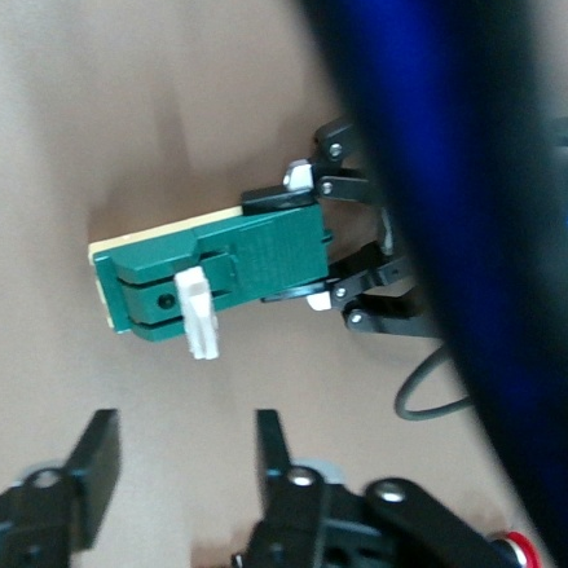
Judging by the image, how wide do you think the small white block at (192, 282) is?
13 mm
Next: overall length of the small white block at (192, 282).
41 mm
